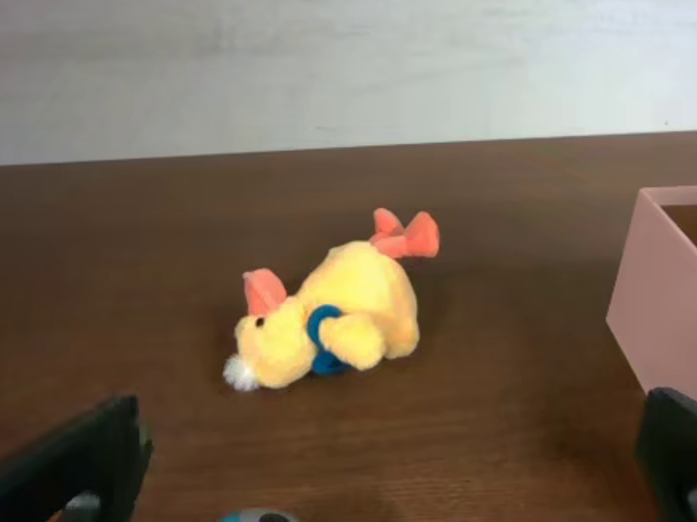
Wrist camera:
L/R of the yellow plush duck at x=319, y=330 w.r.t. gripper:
left
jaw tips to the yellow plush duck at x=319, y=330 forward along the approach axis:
6.8 in
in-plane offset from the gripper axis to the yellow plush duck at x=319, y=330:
left 1.8 in, then down 4.2 in
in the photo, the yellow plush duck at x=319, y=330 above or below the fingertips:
above
